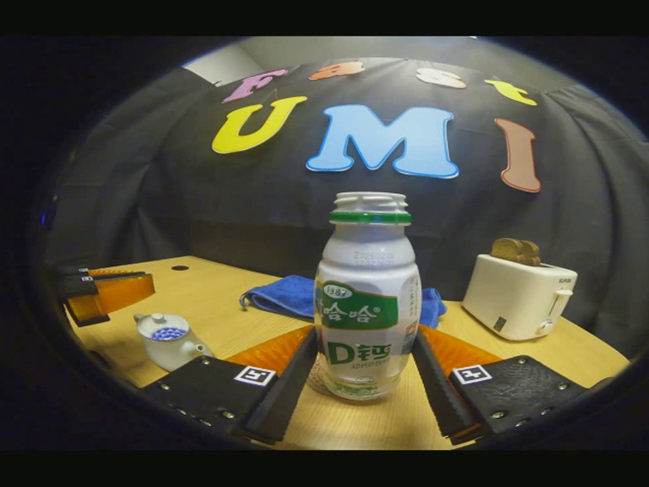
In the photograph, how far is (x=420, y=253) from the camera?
44.2 cm

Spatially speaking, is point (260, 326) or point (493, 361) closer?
point (493, 361)

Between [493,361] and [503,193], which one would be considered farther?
[503,193]

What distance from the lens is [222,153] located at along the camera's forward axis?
1.781 ft

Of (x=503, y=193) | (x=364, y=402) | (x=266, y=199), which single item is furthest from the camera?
(x=266, y=199)

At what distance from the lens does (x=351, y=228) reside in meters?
0.099

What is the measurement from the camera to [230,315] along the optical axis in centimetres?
30.4

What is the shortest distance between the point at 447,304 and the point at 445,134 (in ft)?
1.649

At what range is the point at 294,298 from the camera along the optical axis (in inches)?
13.61

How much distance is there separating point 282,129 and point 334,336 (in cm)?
63.2

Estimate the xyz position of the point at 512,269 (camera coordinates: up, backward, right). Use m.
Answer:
(-0.040, -0.222, 0.308)

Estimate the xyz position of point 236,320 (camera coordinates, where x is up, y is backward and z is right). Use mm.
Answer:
(-138, -291, -151)

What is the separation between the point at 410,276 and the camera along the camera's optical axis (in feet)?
0.315

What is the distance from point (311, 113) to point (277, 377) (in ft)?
2.174

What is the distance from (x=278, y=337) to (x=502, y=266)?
0.373m

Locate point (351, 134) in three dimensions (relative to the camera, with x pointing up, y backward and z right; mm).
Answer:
(324, -456, 58)

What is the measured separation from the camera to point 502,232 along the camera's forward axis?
36.2 centimetres

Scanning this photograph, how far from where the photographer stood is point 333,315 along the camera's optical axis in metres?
0.100

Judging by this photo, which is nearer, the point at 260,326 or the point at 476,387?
the point at 476,387

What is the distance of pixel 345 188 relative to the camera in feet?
1.573

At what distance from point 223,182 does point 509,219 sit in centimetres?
84.7

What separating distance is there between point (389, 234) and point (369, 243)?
1.2cm

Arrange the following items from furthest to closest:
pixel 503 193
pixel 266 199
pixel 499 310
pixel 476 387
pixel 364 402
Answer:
pixel 266 199, pixel 503 193, pixel 499 310, pixel 364 402, pixel 476 387
